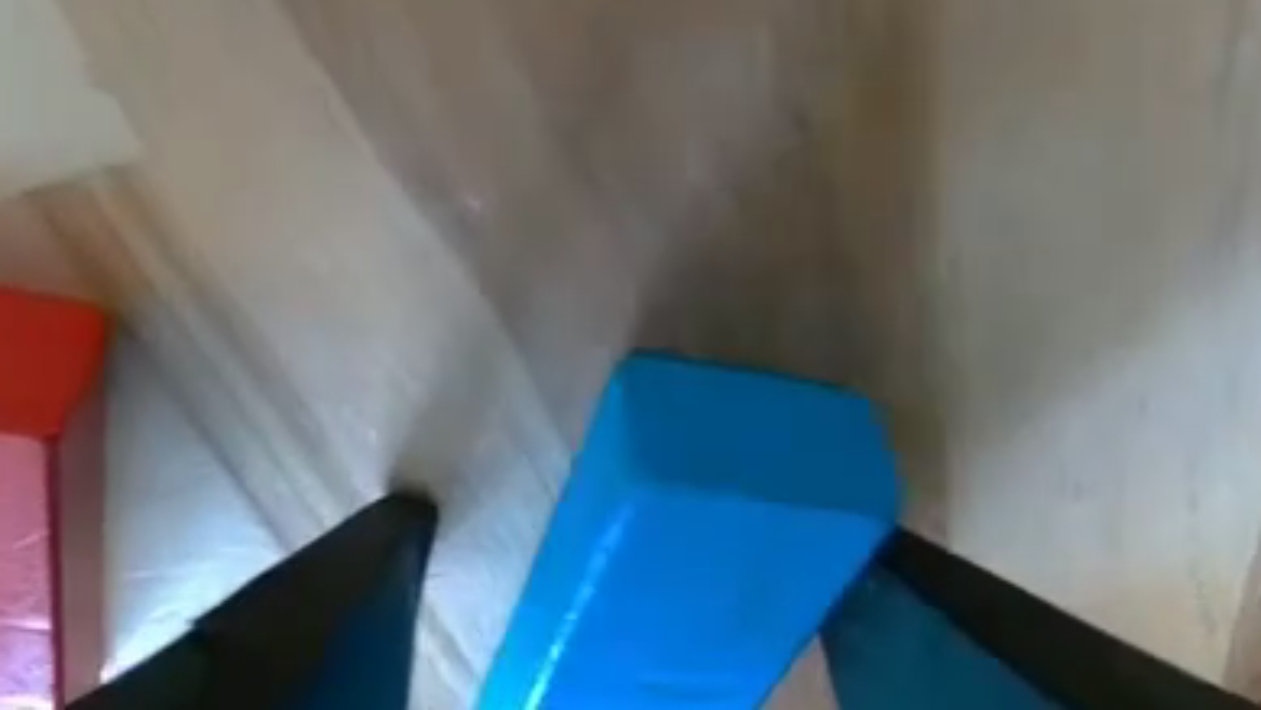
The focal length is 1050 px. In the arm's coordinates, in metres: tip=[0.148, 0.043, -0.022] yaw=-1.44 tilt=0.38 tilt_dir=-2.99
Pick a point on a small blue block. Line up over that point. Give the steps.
Small blue block: at (730, 500)
Spot straight below the gripper: (636, 552)
Offset right in the image ~ 0.004 m
Offset up in the image ~ 0.027 m
Image right, in the arm's axes = (cos(yaw), sin(yaw)) = (cos(-1.44), sin(-1.44)) = (0.130, -0.991)
Image up, in the arm's axes = (-sin(yaw), cos(yaw)) = (0.991, 0.130)
Move = offset right * image right + offset up * image up = 0.004 * (0.130, -0.991) + 0.027 * (0.991, 0.130) = (0.027, 0.000) m
Goal = tip + move = (0.148, 0.043) + (0.027, 0.000) = (0.175, 0.043) m
Length of the move = sqrt(0.027**2 + 0.000**2) = 0.027 m
Already lined up (within 0.02 m)? 0.027 >= 0.02, so no
